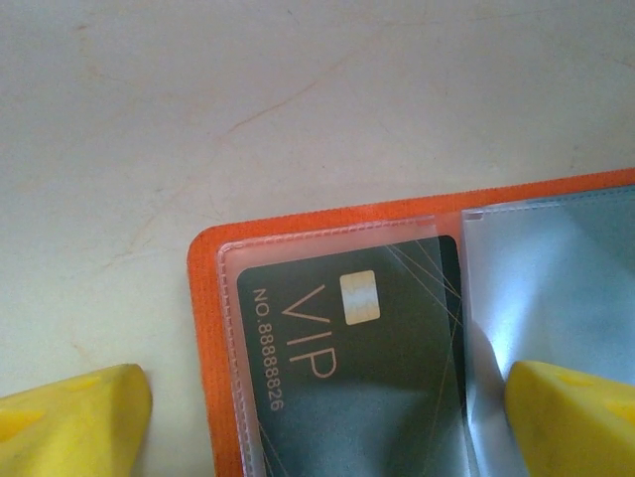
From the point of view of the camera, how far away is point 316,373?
8.3 cm

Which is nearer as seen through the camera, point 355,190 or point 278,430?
point 278,430

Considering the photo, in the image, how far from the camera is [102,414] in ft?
0.256

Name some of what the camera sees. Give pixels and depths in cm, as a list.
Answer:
- black VIP card (347, 337): 8.5 cm

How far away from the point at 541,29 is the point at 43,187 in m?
0.140

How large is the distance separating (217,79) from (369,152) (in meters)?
0.044

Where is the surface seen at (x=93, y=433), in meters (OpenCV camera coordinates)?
(-0.044, 0.038, 0.075)

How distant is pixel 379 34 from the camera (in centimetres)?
10.5

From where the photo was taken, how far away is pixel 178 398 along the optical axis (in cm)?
9.5

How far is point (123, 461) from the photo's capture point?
0.279 feet

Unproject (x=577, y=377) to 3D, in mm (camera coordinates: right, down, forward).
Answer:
(54, 29, 80)

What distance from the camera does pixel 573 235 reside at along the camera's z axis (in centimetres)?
9.8

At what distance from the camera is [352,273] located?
0.087 metres

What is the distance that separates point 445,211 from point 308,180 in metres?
0.036

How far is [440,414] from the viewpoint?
9.0cm
